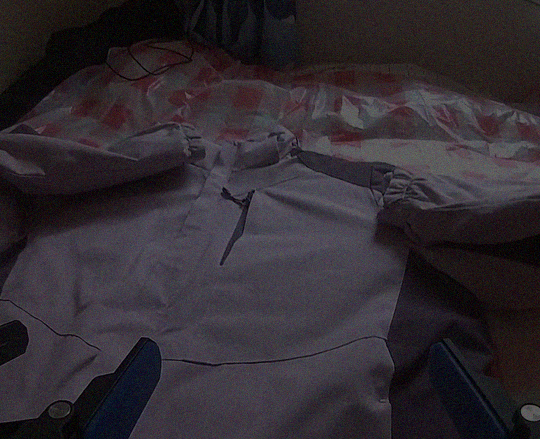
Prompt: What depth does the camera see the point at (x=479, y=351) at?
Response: 19.5 centimetres.

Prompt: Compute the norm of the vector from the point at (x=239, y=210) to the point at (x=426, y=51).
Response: 87.5 centimetres.

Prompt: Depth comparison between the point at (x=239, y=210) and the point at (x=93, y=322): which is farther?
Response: The point at (x=239, y=210).

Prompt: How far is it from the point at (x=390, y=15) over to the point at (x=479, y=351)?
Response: 97.2 centimetres.

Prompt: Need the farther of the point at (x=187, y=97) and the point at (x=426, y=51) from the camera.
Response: The point at (x=426, y=51).

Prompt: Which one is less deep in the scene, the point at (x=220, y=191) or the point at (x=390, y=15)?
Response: The point at (x=220, y=191).

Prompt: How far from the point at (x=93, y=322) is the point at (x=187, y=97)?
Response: 55.5 centimetres.

